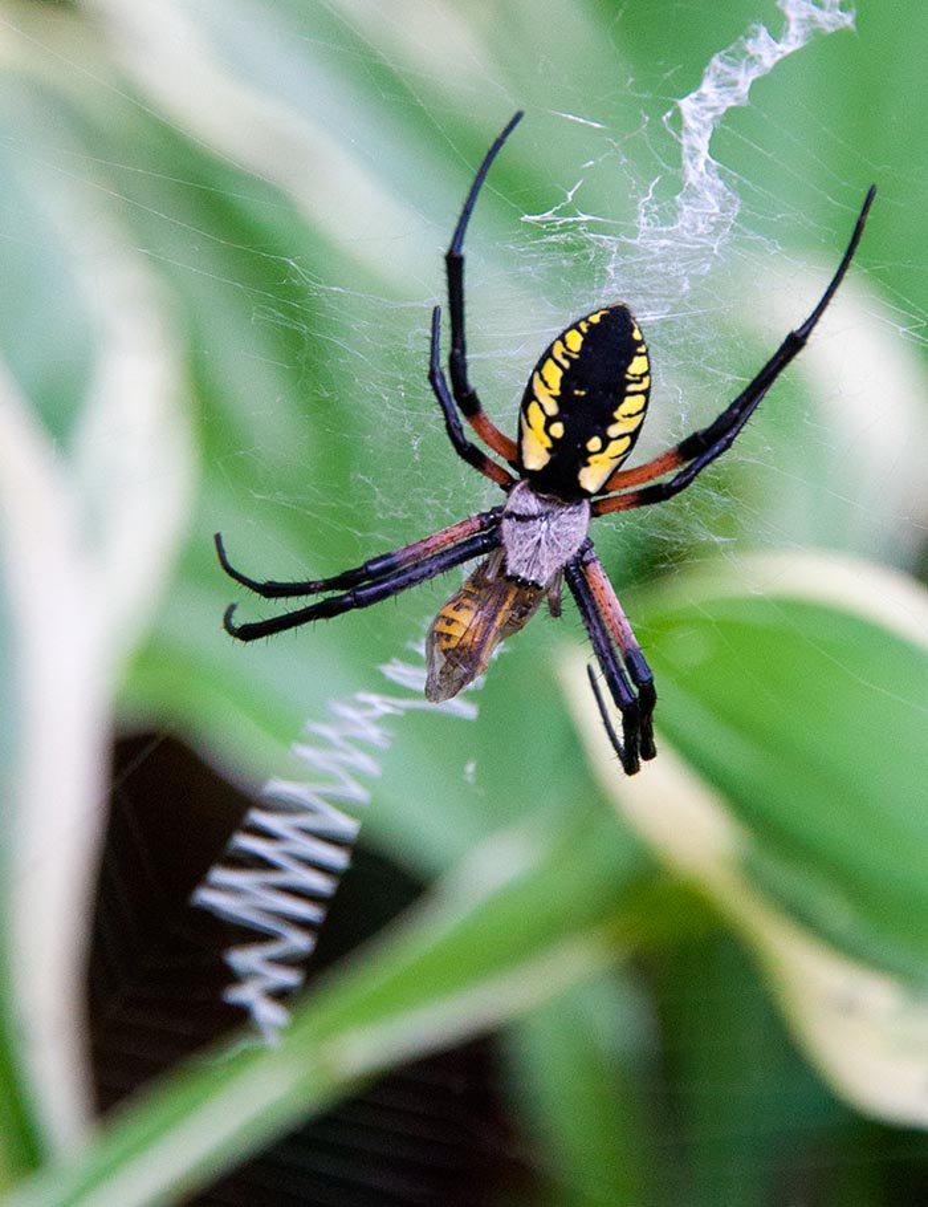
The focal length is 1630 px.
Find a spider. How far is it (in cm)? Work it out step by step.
Location: (540, 499)
Opposite edges: (428, 695), (869, 191)
Span in the image = √((869 - 428)² + (695 - 191)²) = 670 px
Real span ≈ 5.2 cm
Depth = focal length · real span / span in the image = 1630 · 5.2 / 670 = 12.7 cm
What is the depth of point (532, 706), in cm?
14.6
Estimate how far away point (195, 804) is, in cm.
16.3
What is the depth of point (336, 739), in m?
0.15
